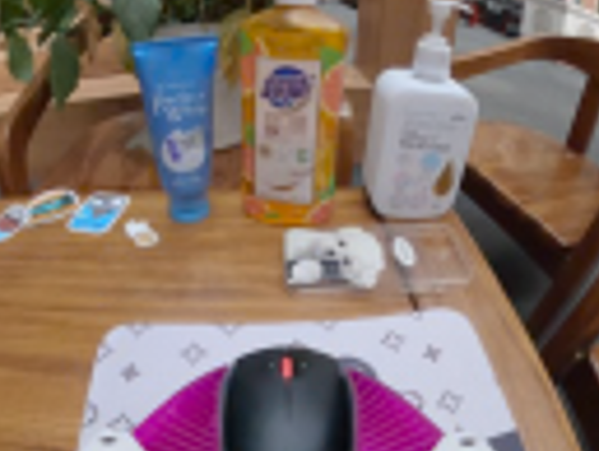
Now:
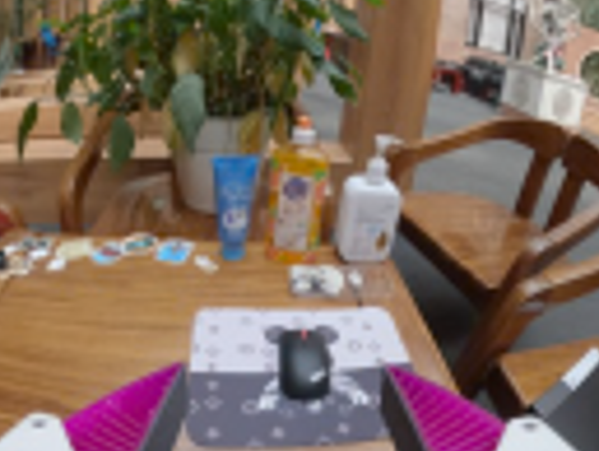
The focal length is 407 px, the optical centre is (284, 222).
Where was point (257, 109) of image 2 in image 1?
[242, 10]
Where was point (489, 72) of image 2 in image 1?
[506, 5]
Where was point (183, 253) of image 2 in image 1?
[110, 216]
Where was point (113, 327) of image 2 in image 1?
out of view
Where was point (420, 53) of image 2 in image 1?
out of view
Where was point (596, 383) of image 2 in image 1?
out of view
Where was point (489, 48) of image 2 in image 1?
out of view
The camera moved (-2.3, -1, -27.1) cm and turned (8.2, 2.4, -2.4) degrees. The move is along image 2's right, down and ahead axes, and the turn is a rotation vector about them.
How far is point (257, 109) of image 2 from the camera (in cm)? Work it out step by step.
Match in image 1: (242, 10)
Lens distortion: too large to triangulate
Depth: about 95.9 cm
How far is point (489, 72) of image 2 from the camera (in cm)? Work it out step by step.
Match in image 1: (506, 5)
Lens distortion: too large to triangulate
Depth: about 553.5 cm
